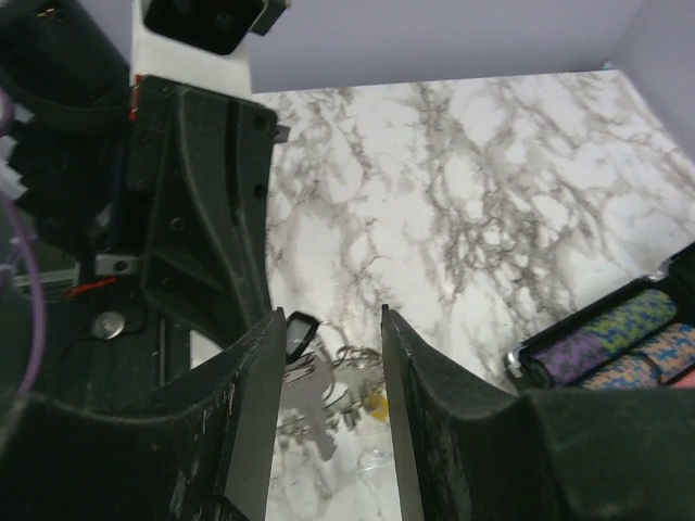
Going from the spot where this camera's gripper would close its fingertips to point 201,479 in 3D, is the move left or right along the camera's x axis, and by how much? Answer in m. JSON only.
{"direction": "left", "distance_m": 0.018}

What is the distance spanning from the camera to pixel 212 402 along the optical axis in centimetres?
7.6

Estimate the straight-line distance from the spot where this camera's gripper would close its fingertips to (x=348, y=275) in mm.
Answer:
336

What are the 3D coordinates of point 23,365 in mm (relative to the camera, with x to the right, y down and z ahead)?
(-317, 99, 408)

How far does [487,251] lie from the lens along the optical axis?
514 mm

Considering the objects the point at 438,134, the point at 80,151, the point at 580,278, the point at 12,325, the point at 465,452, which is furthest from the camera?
the point at 438,134

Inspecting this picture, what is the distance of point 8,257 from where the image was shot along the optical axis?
461 mm

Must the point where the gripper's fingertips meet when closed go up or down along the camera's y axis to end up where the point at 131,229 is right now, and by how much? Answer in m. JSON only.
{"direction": "up", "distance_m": 0.036}

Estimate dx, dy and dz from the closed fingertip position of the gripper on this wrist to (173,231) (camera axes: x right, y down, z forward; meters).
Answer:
(-0.075, -0.034, 0.044)

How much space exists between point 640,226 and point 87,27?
0.616m

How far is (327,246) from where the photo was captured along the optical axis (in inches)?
19.73

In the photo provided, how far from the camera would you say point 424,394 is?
0.078 meters

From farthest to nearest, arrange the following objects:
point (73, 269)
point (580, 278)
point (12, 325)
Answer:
point (580, 278), point (73, 269), point (12, 325)

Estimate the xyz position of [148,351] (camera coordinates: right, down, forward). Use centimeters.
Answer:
(-20.4, 8.9, 42.7)

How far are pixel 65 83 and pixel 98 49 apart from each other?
25 mm

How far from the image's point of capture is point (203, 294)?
19.6 centimetres

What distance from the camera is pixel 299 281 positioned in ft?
1.564

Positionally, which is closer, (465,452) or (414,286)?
(465,452)

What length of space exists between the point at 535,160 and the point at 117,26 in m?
0.583

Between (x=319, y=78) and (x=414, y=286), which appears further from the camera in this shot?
(x=319, y=78)

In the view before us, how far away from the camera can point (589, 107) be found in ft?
2.164

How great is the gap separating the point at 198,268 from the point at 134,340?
29.1 centimetres

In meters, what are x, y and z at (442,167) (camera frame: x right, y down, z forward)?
(0.124, -0.129, 0.576)

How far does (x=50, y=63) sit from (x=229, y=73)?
0.088 m

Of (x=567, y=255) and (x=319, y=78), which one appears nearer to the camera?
(x=567, y=255)

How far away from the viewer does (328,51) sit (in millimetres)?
631

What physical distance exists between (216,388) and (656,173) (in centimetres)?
71.0
